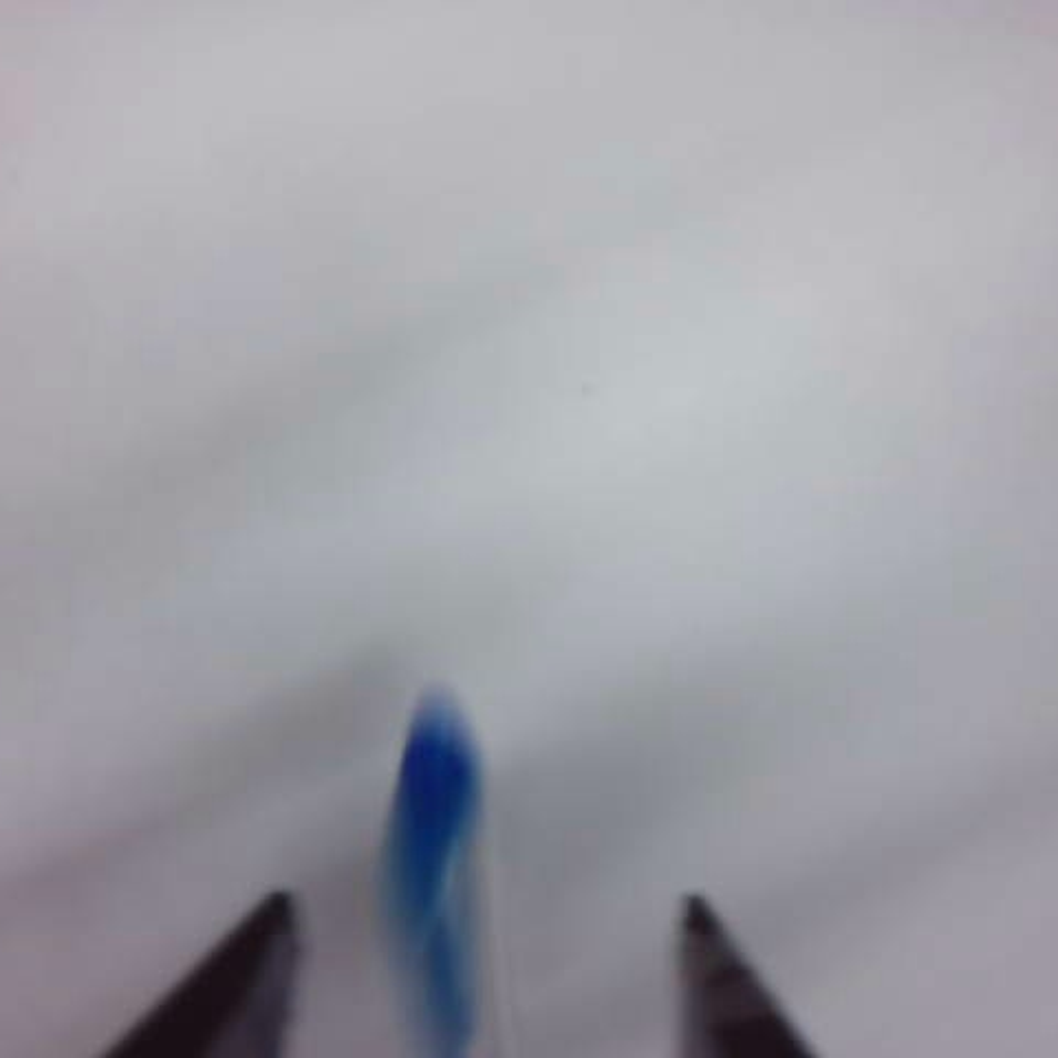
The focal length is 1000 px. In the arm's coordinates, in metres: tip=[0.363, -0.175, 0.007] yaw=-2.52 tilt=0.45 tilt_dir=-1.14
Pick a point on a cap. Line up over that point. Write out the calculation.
Cap: pixel (437, 847)
Where the gripper would land: (486, 758)
Offset right in the image ≈ -0.007 m
Offset up in the image ≈ -0.013 m
Image right, in the arm's axes = (cos(yaw), sin(yaw)) = (cos(-2.52), sin(-2.52)) = (-0.813, -0.582)
Image up, in the arm's axes = (-sin(yaw), cos(yaw)) = (0.582, -0.813)
Move = offset right × image right + offset up × image up = -0.007 × (-0.813, -0.582) + (-0.013) × (0.582, -0.813) = (-0.002, 0.015) m
Target = tip + move = (0.363, -0.175) + (-0.002, 0.015) = (0.361, -0.160) m
Length of the move = √((-0.002)² + 0.015²) = 0.015 m
Lined up already (within 0.02 m)? 0.015 < 0.02, so yes
